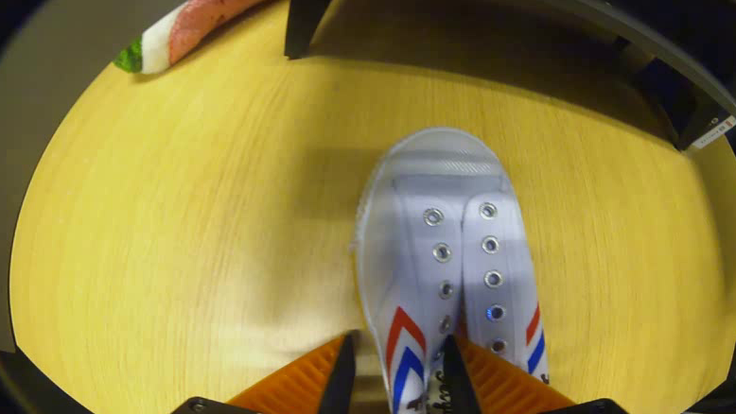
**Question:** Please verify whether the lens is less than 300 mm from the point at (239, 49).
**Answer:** Yes

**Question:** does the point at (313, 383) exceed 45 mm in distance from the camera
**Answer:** Yes

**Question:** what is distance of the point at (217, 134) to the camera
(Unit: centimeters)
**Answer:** Estimated at 18.3 cm.

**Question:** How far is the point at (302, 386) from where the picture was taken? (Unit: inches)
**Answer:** Its depth is about 3.6 in.

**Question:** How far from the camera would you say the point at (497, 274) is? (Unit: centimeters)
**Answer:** The point at (497, 274) sits about 13.3 cm away.

